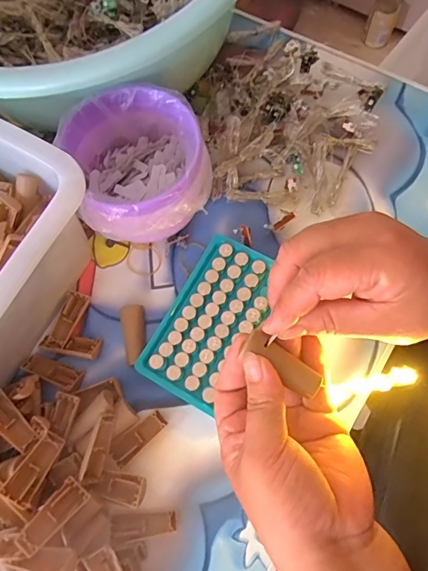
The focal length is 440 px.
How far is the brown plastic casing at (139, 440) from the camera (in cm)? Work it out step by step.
Opposite edges: (112, 458), (159, 412)
Actual size ≈ 5.1 cm
Size in pixels = √((159 − 112)² + (458 − 412)²) = 66 px
Depth = focal length × actual size ÷ size in pixels = 440 × 5.1 ÷ 66 = 34.0 cm
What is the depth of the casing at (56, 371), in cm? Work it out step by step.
Opposite edges: (25, 361), (80, 385)
Actual size ≈ 4.9 cm
Size in pixels = √((80 − 25)² + (385 − 361)²) = 60 px
Depth = focal length × actual size ÷ size in pixels = 440 × 4.9 ÷ 60 = 35.9 cm
